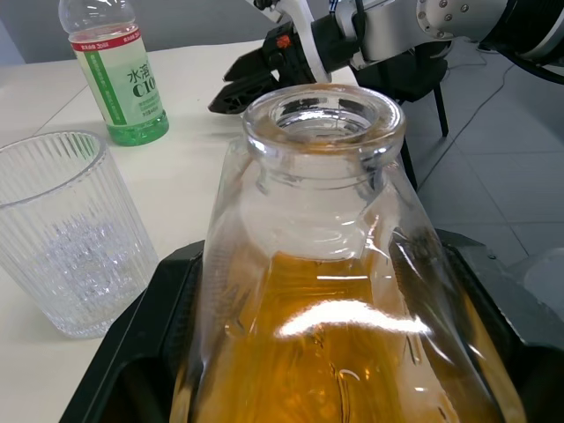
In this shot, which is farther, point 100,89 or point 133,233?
point 100,89

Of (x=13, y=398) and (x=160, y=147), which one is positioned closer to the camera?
(x=13, y=398)

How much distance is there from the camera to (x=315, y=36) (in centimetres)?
30.2

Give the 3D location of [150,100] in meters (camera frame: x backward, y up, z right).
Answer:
(-0.348, 0.110, -0.131)

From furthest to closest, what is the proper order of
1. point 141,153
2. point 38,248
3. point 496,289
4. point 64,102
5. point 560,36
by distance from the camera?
point 64,102 → point 141,153 → point 560,36 → point 38,248 → point 496,289

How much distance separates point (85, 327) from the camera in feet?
0.599

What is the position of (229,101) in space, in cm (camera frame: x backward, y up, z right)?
(-35.1, 10.9, -5.2)

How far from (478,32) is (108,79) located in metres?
0.325

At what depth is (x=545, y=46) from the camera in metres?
0.272

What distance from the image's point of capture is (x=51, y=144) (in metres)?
0.180

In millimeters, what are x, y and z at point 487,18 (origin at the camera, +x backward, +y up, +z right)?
(-271, 152, 164)

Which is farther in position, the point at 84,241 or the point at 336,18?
the point at 336,18

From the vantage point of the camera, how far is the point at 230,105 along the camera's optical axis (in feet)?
1.163

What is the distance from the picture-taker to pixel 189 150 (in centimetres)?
34.3

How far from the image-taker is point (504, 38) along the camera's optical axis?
28.2 cm

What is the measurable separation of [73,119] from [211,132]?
0.190m

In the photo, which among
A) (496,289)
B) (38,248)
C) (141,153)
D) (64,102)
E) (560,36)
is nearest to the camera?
(496,289)

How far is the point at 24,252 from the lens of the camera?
0.482 ft

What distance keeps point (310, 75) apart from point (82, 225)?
233 millimetres

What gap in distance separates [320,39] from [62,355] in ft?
0.980

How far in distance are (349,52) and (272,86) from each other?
0.075 m

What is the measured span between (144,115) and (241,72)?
0.106 metres

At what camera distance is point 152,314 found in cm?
6.3
